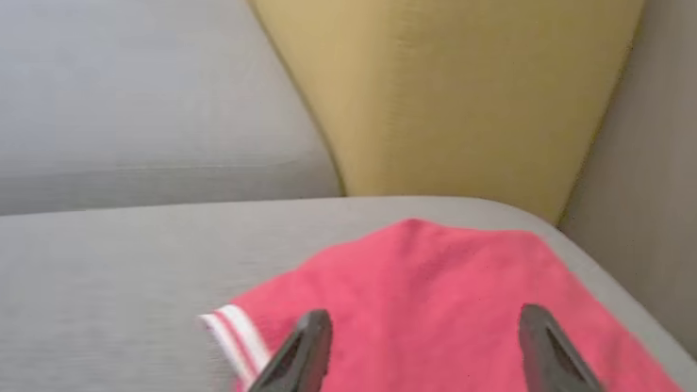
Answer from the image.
checking depth order, the spot at (x=293, y=374) or the spot at (x=79, y=327) nearer the camera? the spot at (x=293, y=374)
Work out how far the spot at (x=351, y=58) is from the camera's viewpoint. I need it in inches. 22.5 inches
Which is further into the scene, the spot at (x=446, y=55) or the spot at (x=208, y=131)? the spot at (x=208, y=131)
Which sits in front relative to the camera, the spot at (x=198, y=313) or the spot at (x=470, y=37)? the spot at (x=198, y=313)
Now find how far the spot at (x=470, y=37) is from the spot at (x=293, y=374). I need it in inches. 17.5 inches
